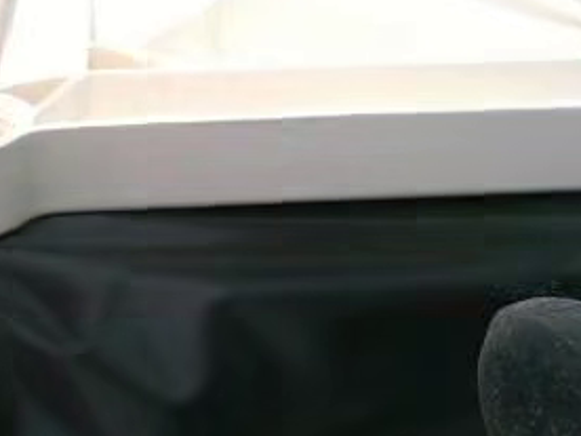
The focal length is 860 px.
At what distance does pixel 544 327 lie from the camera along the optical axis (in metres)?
0.094

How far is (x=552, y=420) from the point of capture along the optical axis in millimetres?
92

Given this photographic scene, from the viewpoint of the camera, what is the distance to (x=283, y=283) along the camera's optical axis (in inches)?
10.27

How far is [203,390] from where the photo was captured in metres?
0.246

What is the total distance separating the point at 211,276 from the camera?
10.18 inches

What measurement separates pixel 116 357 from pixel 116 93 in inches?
4.10

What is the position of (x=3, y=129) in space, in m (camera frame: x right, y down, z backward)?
(-0.094, -0.029, -0.276)

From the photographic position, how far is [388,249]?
0.941 ft

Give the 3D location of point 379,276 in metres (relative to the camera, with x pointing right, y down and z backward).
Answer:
(0.027, 0.019, -0.274)

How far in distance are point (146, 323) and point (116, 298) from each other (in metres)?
0.012

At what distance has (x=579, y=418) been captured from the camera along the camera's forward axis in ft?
0.284

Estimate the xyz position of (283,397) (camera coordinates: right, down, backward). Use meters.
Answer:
(-0.002, 0.054, -0.259)

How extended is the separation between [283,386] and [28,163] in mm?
104

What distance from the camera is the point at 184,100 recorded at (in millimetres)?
313

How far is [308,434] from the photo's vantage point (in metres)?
0.269
